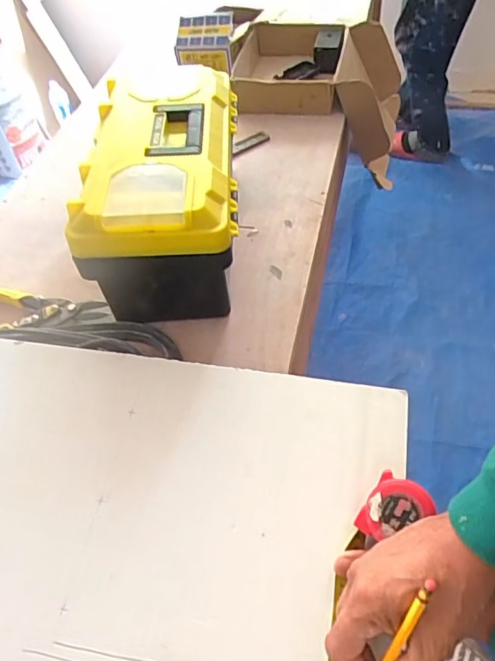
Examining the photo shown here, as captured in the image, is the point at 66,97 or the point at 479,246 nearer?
the point at 479,246

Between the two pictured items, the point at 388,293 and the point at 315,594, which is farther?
the point at 388,293

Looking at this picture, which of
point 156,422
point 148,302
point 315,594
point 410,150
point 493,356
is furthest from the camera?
point 410,150

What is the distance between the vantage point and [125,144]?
659mm

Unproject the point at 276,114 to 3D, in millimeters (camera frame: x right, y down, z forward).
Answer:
(57, -430, 1015)

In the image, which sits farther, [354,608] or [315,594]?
[315,594]

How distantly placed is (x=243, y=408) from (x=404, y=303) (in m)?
1.14

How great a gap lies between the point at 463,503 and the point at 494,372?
1.16 metres

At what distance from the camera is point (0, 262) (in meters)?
0.81

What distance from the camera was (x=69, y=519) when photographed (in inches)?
20.12

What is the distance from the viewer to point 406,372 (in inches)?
58.05

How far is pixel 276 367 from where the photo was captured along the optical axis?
26.59 inches

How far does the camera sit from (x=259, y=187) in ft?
2.98

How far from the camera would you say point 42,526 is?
20.06 inches

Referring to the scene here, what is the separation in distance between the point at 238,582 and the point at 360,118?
895 millimetres

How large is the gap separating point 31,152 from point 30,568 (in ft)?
6.38

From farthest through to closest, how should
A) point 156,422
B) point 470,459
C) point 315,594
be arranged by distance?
point 470,459 > point 156,422 > point 315,594

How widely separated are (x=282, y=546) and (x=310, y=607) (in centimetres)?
5.7

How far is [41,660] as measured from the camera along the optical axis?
1.455 ft

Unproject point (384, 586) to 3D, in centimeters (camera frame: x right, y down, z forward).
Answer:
(9.7, 18.1, 36.0)

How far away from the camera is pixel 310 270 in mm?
777

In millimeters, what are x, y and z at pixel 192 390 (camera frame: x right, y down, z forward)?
(-62, 68, 578)

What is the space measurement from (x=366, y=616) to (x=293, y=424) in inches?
8.56
